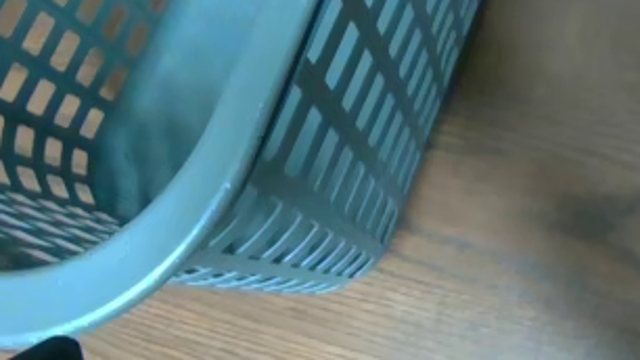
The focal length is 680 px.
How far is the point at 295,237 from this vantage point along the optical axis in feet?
0.905

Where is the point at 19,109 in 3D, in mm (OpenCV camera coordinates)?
(-177, -43, 425)

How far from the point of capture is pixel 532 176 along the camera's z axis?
419mm

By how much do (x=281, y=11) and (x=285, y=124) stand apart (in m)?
0.038

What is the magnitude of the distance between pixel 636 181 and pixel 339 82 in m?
0.244

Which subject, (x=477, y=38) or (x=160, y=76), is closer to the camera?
(x=477, y=38)

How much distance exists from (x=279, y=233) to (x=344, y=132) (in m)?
0.047

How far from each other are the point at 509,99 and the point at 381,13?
211 mm

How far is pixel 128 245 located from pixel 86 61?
0.335 metres

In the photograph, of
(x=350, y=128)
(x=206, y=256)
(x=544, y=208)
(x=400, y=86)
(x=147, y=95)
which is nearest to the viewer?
(x=206, y=256)

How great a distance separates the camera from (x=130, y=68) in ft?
1.682

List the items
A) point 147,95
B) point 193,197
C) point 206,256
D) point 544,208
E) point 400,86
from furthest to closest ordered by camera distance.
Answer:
point 147,95
point 544,208
point 400,86
point 206,256
point 193,197

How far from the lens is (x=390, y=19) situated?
266 mm

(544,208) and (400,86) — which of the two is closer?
(400,86)

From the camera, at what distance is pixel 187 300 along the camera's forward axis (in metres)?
0.484

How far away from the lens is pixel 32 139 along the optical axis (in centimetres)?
45.5

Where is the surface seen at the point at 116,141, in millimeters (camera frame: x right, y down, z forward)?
(-144, -29, 508)

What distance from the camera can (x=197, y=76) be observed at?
19.99 inches

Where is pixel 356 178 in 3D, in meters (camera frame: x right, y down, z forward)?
(0.017, -0.001, 0.309)

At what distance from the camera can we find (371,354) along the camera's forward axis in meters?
0.427

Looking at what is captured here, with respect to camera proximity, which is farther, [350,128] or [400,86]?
[400,86]

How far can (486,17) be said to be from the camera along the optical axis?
46.2cm

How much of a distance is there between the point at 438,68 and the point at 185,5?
237 mm
